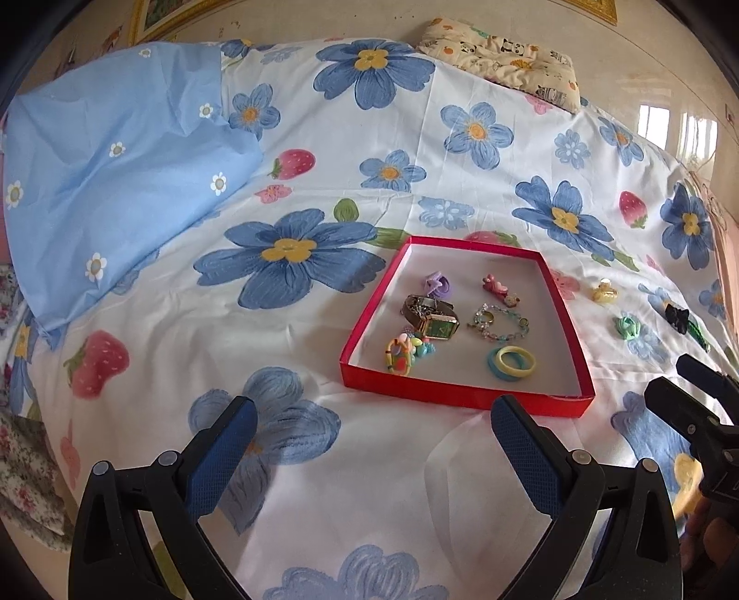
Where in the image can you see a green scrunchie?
[627, 327]

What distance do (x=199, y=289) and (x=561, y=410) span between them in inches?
16.54

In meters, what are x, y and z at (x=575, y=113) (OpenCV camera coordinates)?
(0.531, -0.535, 0.460)

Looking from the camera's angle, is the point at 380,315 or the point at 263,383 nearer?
the point at 263,383

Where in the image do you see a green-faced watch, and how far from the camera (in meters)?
(437, 319), 0.266 meters

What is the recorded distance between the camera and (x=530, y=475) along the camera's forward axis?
2.83 inches

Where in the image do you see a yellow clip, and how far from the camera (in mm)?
(604,292), 320 mm

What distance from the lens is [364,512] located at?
0.134m

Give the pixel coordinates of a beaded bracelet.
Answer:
(501, 321)

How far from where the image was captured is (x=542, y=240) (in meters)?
0.464

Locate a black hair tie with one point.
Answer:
(677,319)

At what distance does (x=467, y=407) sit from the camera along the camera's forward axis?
20.4 centimetres

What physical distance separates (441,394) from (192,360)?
0.231m

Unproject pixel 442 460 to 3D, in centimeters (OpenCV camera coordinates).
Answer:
(4.1, 8.7, 15.2)

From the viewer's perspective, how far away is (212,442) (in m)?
0.072

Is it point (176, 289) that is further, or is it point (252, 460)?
point (176, 289)

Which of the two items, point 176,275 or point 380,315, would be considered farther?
point 176,275

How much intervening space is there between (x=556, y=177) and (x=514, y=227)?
25.4cm

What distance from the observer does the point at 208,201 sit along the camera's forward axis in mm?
480

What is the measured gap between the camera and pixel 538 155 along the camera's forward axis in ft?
1.744

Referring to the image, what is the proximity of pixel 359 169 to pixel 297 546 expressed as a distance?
66.3 centimetres

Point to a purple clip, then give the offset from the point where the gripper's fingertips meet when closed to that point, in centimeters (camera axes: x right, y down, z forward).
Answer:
(438, 285), offset (7.7, -7.2, 20.5)

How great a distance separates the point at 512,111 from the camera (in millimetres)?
487
